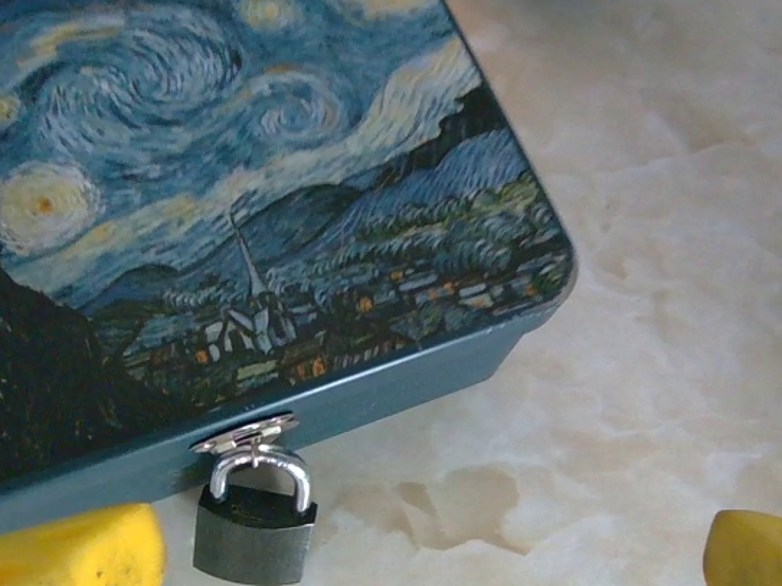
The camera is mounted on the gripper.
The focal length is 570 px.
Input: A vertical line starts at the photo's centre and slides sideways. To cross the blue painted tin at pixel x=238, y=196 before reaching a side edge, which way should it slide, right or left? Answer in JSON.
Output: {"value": "left"}
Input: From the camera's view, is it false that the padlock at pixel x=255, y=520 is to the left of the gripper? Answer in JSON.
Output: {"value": "no"}
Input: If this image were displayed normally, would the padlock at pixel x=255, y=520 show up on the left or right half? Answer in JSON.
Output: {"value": "left"}
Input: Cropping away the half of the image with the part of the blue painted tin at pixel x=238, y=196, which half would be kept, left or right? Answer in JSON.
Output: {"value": "right"}
